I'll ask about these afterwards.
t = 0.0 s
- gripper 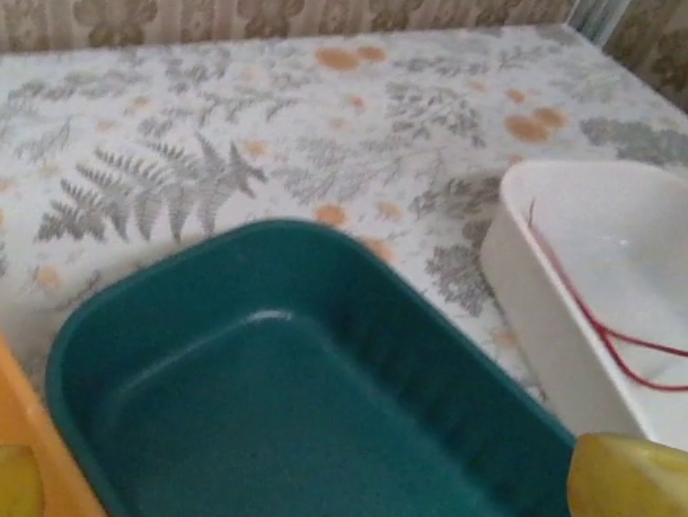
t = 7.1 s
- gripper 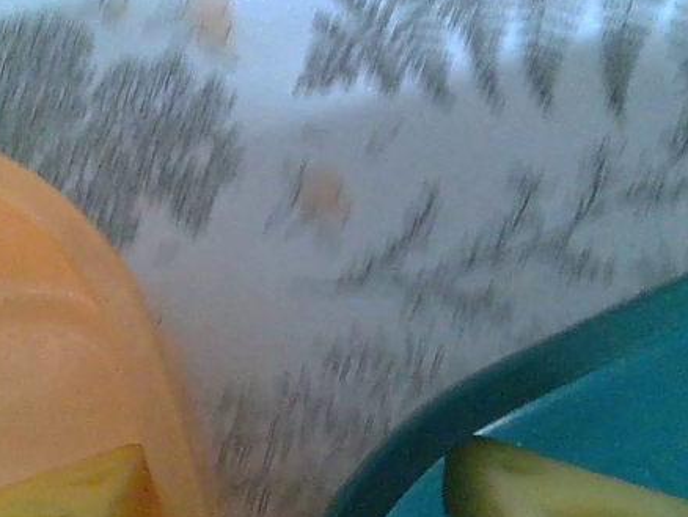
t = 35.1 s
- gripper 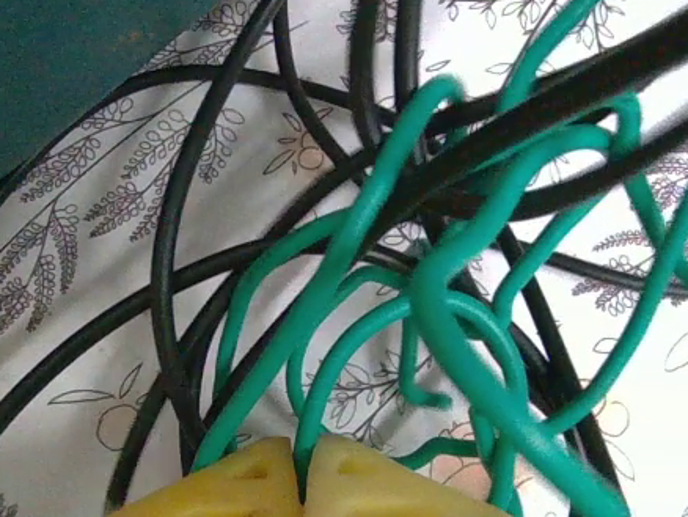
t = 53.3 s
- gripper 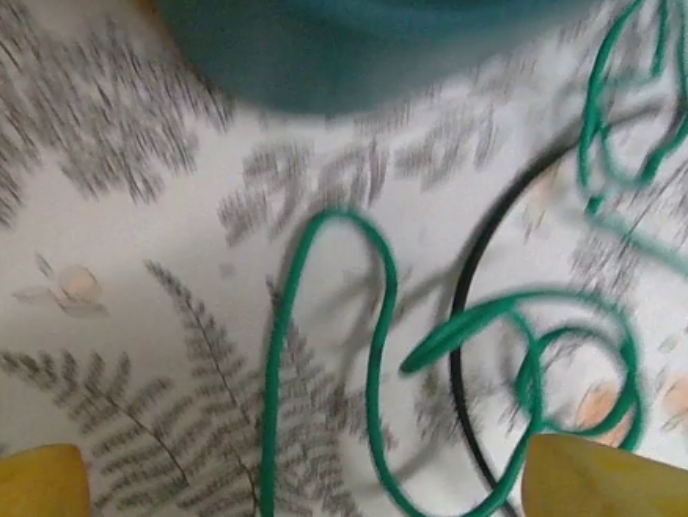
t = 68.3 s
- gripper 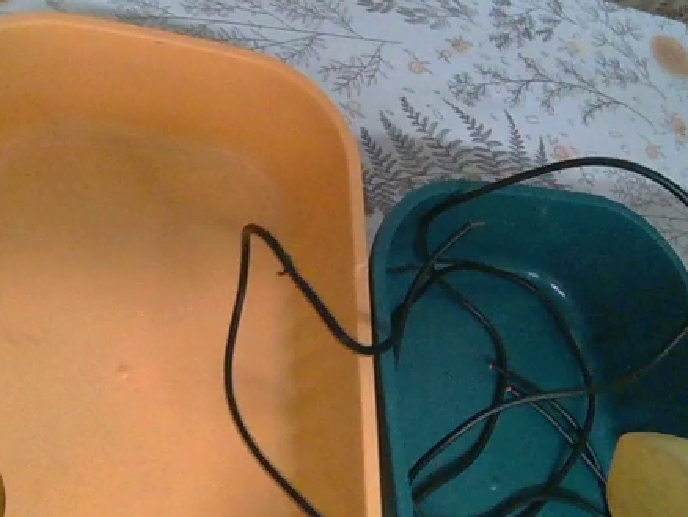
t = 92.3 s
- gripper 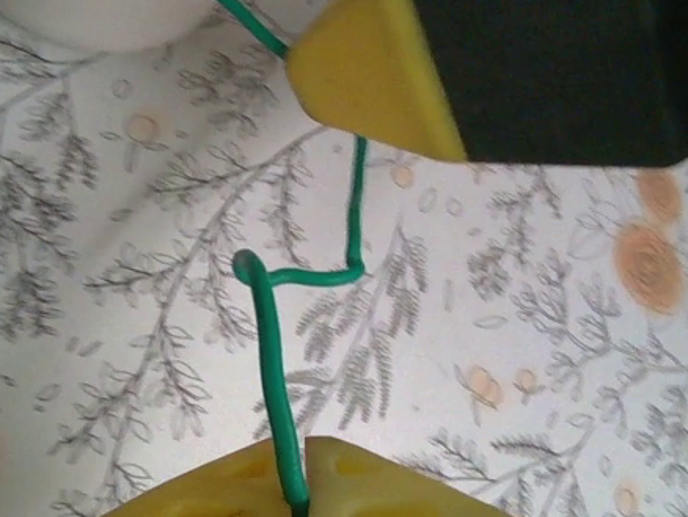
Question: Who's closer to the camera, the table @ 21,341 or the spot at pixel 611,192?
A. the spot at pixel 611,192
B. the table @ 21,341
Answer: B

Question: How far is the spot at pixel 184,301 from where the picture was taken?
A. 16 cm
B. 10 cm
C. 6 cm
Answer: A

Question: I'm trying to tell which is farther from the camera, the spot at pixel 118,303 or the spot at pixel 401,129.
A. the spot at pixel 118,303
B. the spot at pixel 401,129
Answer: A

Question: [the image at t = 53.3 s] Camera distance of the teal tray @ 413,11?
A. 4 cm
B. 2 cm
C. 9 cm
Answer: C

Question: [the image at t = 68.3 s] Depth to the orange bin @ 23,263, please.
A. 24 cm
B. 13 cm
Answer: A

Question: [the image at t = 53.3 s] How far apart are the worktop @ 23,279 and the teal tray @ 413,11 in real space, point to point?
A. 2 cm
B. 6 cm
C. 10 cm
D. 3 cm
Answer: C

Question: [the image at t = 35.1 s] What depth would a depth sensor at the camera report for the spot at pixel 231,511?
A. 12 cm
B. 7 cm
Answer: B

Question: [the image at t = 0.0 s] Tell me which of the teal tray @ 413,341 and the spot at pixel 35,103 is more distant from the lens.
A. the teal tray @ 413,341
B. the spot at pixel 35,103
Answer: B

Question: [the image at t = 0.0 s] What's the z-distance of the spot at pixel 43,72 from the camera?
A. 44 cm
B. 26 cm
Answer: A

